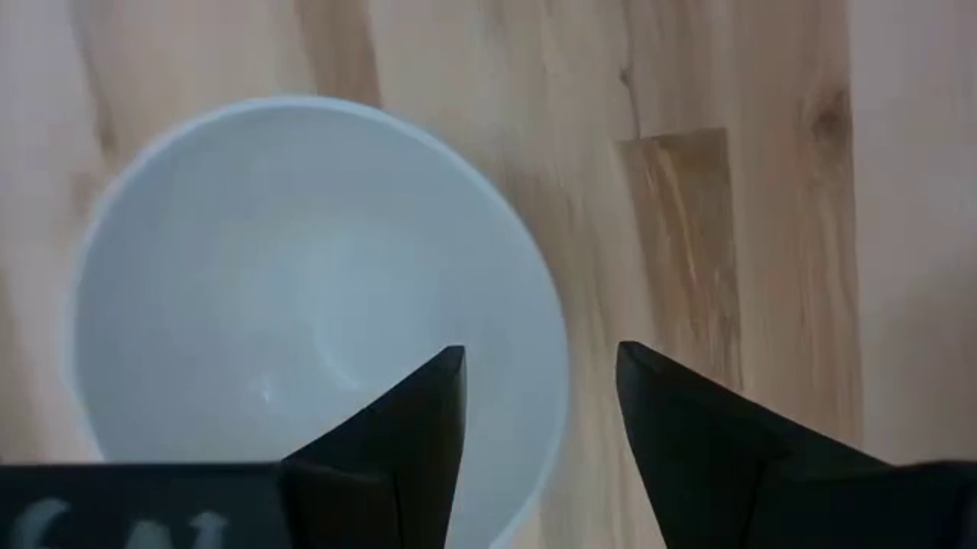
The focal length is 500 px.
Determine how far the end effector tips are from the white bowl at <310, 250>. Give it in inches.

4.9 in

